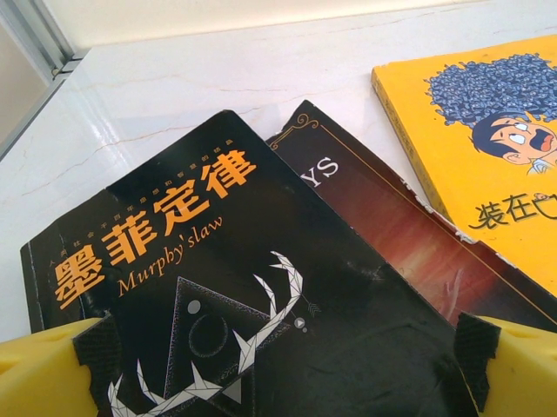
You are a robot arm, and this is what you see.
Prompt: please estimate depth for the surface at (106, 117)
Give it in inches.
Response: ~11.5 inches

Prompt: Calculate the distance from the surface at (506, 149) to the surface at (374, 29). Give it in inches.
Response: ~7.7 inches

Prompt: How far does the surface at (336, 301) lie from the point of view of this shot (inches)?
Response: ~5.1 inches

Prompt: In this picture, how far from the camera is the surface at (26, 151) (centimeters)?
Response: ~27.7 centimeters

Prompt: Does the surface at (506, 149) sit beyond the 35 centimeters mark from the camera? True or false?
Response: false

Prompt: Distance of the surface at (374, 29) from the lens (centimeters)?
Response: ~32.6 centimeters

